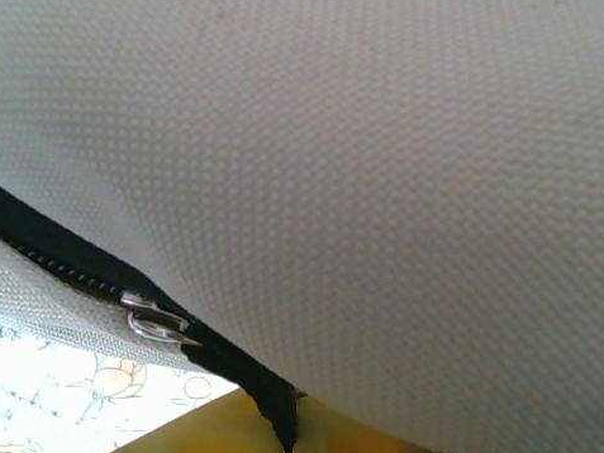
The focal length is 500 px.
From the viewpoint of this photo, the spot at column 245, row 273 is 0.05 m away.
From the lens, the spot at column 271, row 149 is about 0.05 m away.
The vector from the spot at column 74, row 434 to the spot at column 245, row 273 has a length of 0.15 m.
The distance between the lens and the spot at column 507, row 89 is 0.05 m.
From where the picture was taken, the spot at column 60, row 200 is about 0.06 m away.
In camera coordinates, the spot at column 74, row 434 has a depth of 0.16 m.
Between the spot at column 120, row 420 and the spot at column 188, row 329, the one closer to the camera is the spot at column 188, row 329.
